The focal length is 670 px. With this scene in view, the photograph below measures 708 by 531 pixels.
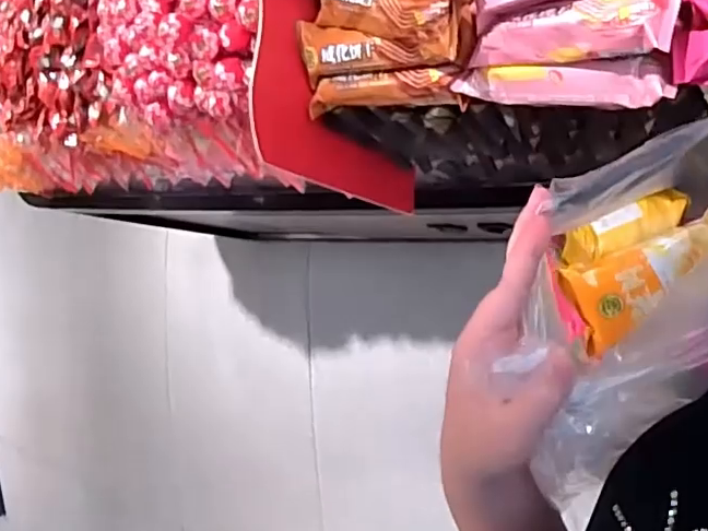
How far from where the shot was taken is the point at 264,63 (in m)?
0.444

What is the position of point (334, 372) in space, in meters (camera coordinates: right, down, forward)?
(-0.061, 0.277, 1.768)

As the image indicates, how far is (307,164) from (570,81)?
217 millimetres

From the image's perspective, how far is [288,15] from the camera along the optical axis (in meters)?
0.457

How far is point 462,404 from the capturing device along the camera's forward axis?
1.048 ft

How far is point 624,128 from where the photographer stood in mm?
440

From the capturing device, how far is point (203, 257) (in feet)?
6.922

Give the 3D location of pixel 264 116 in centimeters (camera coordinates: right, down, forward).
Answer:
(-6.4, -9.8, 45.6)

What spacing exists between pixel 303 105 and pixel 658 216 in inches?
11.23

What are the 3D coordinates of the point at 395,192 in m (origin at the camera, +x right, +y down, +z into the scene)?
(0.039, -0.067, 0.620)

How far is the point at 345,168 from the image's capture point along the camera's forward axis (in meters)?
0.546

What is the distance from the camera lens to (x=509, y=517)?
0.349m

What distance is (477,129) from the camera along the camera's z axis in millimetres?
469

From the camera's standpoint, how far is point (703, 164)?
0.689m
